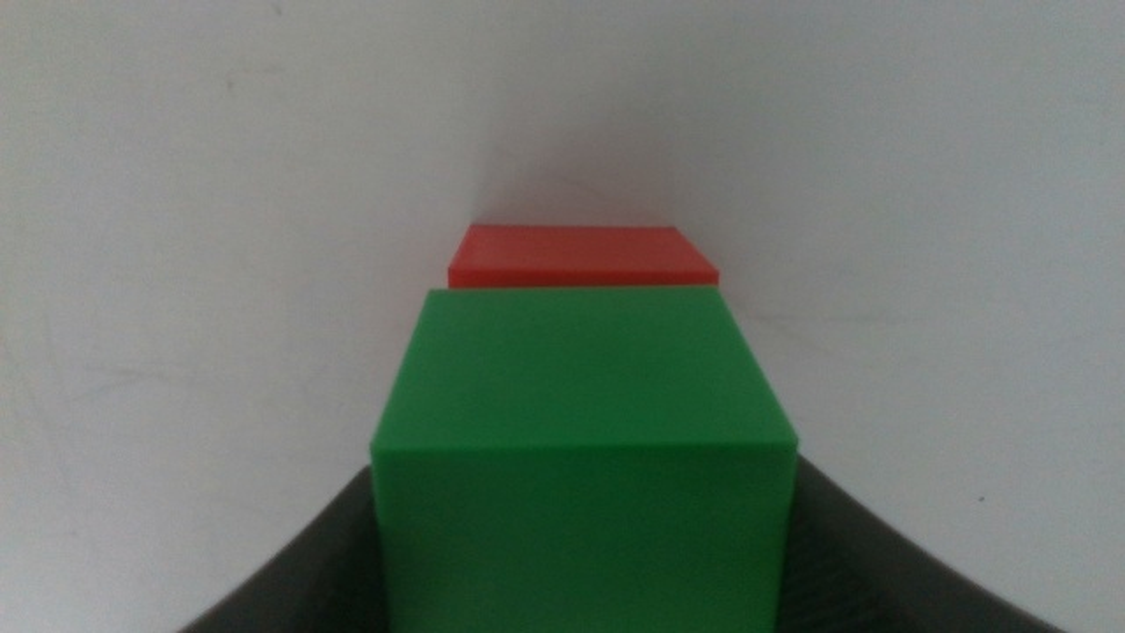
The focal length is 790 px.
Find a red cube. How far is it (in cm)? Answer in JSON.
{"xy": [584, 259], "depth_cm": 16.0}
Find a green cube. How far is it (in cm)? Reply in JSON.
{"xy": [580, 447], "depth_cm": 9.3}
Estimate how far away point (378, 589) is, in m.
0.101
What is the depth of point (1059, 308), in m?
0.205
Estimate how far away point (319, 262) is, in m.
0.190
